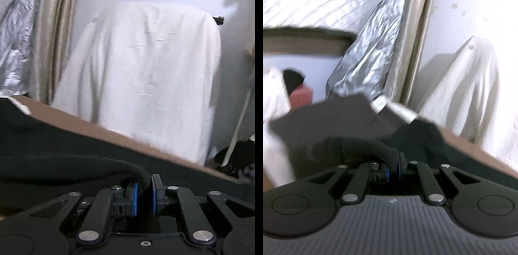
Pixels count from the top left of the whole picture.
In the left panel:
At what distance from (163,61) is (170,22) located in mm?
196

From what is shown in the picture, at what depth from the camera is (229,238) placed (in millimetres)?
48

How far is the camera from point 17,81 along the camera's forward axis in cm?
127.7

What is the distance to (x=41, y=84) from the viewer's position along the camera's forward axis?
1.42 m

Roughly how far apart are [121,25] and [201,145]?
67.7cm

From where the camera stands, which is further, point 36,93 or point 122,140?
point 36,93

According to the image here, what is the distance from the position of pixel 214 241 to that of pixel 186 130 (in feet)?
2.61

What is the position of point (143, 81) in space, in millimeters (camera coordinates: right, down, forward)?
(68, -199, 814)

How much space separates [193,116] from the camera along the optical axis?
80.0 cm

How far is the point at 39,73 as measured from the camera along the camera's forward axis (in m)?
1.38

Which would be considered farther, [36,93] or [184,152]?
[36,93]

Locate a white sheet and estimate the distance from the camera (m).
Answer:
(148, 68), 0.804 m

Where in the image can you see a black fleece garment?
[18,143]

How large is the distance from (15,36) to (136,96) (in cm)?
108.7

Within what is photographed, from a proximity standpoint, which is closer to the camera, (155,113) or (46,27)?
(155,113)

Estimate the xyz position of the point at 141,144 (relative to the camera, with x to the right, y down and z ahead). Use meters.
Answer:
(0.048, 0.056, 0.626)

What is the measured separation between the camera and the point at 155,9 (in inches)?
30.17

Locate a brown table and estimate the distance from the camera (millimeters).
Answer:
(100, 130), 661 millimeters

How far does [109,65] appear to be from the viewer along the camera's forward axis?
81.8 cm

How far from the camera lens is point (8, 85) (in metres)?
1.22
